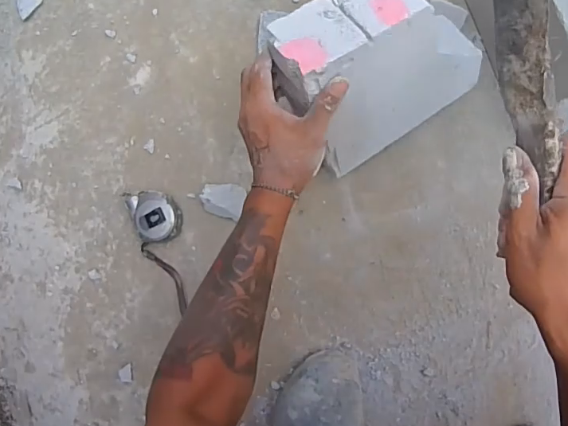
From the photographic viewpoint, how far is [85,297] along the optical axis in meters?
0.608

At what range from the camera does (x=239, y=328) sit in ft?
1.282

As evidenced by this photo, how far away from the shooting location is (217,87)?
1.991 ft

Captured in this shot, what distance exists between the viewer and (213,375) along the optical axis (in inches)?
14.43

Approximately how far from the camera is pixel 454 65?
497 millimetres

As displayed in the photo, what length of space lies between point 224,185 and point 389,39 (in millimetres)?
277

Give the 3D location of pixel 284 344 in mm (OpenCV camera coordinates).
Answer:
(0, 160, 584)

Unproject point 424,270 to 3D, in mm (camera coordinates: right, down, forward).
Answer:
(169, 71, 576)

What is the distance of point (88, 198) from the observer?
615mm

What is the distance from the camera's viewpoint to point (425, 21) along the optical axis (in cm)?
40.4

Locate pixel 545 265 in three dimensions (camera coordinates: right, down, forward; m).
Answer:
(0.155, 0.034, 0.262)

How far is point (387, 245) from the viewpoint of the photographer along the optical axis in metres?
0.581

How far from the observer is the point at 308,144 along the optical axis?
16.46 inches
